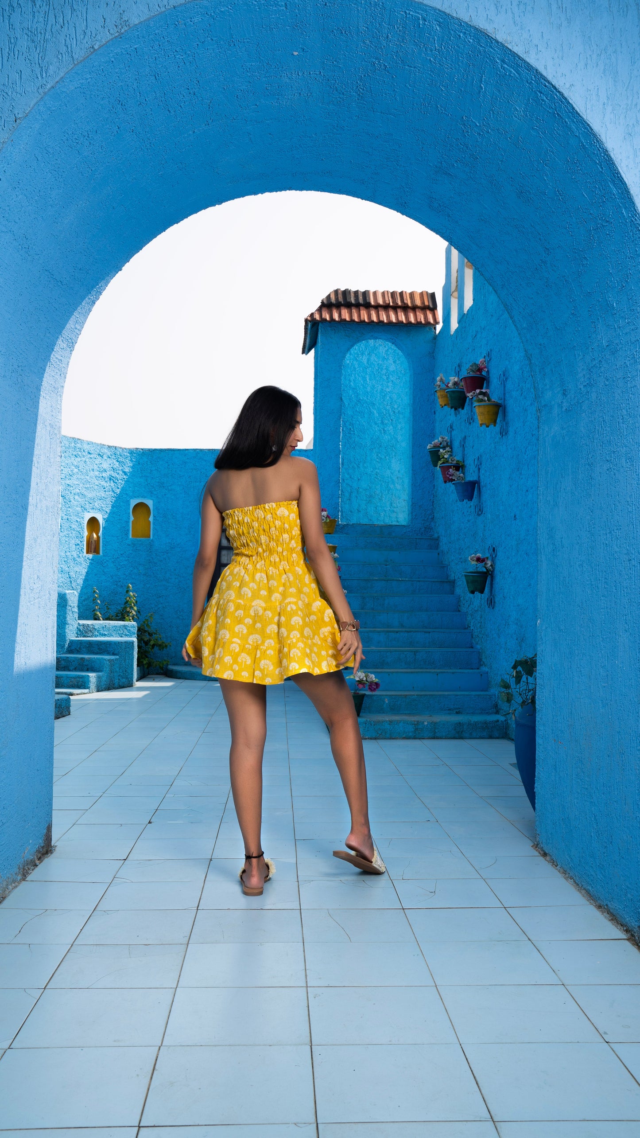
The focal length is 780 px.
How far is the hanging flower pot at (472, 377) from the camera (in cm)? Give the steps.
Opposite edges: (485, 358), (466, 394)
Physical span ~ 30.3 cm
Span in pixels = sqrt((485 - 466)**2 + (394 - 358)**2) = 41 px
Distance from the camera = focal length * physical span / span in pixels = 780 * 30.3 / 41 = 576.4 cm
